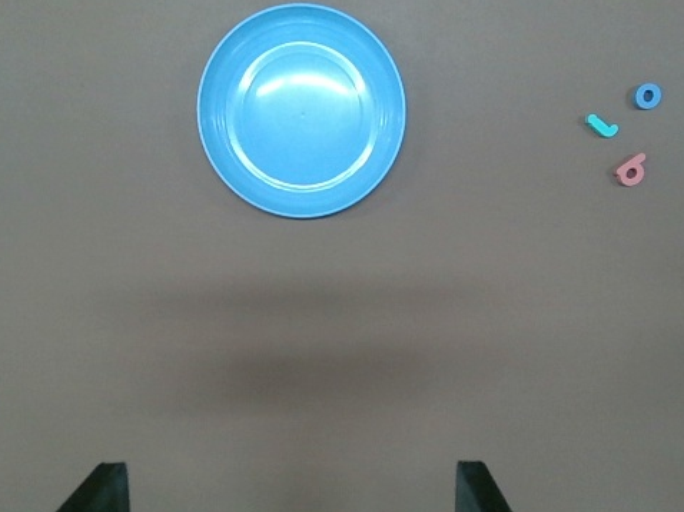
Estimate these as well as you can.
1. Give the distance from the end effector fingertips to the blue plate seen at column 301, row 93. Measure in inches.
17.4 inches
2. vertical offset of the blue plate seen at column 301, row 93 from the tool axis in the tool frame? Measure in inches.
7.7 inches up
